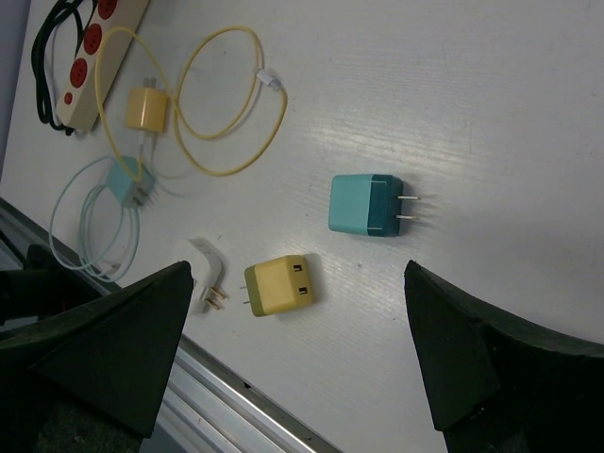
How wide is the yellow plug @ 277,282 where the fingers would close on it? (Unit: mm) About 49 mm
Which one is closer to the lens, the white plug @ 195,250 or the teal plug @ 365,203, in this image? The teal plug
What's the distance between the beige power strip @ 76,106 and the white plug @ 195,250? (Unit: mm) About 267 mm
Depth of the beige power strip @ 76,106 from the viewer? (Unit: mm) About 451 mm
